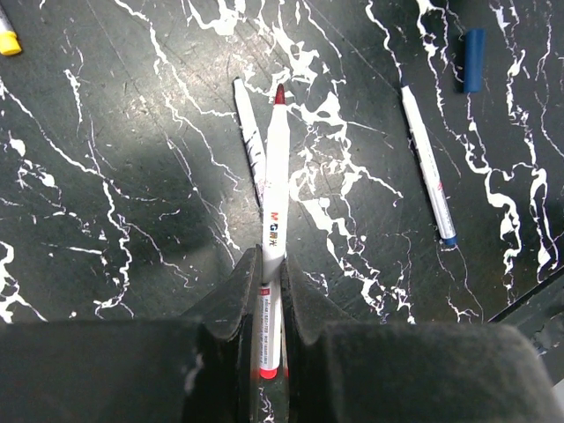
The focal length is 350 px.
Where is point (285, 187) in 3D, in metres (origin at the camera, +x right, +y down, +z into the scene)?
(0.003, -0.010, 0.131)

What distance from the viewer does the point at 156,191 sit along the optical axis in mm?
208

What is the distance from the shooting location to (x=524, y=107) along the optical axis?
27.7cm

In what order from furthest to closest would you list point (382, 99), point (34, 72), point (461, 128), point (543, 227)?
point (543, 227), point (461, 128), point (382, 99), point (34, 72)

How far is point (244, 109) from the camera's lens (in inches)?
8.13

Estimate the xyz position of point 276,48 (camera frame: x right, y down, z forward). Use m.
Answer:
(0.000, -0.101, 0.211)

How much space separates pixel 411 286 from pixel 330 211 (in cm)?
10.0

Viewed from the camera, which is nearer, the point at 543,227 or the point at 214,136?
the point at 214,136

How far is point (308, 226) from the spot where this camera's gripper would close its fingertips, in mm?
97

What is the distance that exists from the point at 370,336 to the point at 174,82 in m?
0.198

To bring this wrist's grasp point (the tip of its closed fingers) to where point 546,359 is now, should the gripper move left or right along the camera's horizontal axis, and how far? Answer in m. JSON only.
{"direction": "right", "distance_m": 0.027}

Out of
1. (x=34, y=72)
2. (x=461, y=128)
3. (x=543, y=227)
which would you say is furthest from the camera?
(x=543, y=227)

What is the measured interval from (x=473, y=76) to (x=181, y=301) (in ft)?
0.846

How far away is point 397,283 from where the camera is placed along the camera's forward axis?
27.5 cm

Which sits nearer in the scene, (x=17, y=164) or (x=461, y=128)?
(x=17, y=164)

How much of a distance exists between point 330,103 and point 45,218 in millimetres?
185

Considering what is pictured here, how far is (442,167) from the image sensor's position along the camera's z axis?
26.5 centimetres

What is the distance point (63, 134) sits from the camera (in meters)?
0.187

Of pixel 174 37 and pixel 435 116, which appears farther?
pixel 435 116

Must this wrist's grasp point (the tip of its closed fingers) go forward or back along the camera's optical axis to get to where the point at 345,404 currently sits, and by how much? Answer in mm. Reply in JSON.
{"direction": "back", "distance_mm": 113}

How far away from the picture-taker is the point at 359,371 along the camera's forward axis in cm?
3.4

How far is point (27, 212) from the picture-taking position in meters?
0.190

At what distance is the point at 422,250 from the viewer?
27.6cm

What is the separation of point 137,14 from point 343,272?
210mm

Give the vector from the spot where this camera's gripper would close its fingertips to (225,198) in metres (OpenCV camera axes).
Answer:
(-0.030, -0.028, 0.071)

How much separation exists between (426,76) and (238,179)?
0.505 feet

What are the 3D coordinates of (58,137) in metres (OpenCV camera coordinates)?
(-0.119, -0.042, 0.187)
